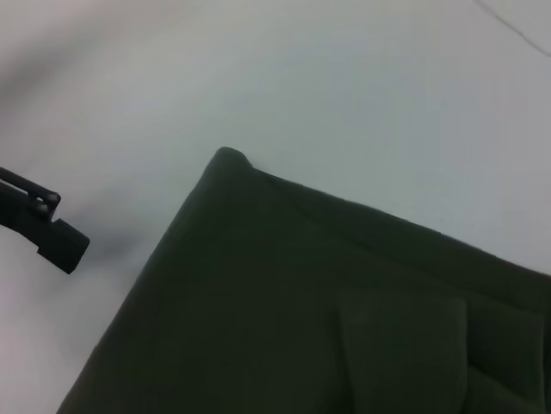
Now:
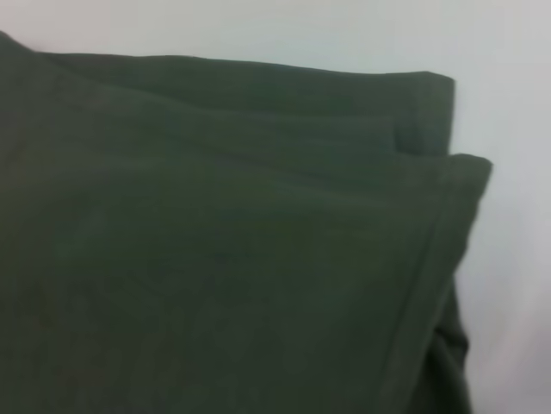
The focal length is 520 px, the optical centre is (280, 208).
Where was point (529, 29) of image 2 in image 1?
out of view
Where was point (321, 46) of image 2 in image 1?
[482, 219]
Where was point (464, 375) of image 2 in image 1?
out of view
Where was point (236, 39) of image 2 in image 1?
[413, 194]
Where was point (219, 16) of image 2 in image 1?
[403, 172]
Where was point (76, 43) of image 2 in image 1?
[287, 164]
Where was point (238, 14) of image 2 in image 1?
[418, 174]
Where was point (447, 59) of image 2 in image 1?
out of view
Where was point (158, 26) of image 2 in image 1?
[353, 167]
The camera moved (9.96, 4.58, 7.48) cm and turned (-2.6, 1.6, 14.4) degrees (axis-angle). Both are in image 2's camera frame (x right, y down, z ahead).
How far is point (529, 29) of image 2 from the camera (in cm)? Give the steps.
Same point in image 1: out of view, so can't triangulate
Depth ~ 26.7 cm
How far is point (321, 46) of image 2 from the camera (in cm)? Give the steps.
Same point in image 1: (482, 219)
Lens distortion: small
Without the rotation = (482, 219) rotated by (2.6, -1.6, -14.4) degrees = (460, 147)
Disparity in x = 460 - 321 = 139 px
Pixels from centre = 460 - 280 = 180 px
Depth = (focal length * move right - pixels from centre * move ahead) / disparity = (520 * 9.96 - 180 * 7.48) / 139 = (5179.2 - 1346.4) / 139 = 3832.8 / 139 = 27.6 cm
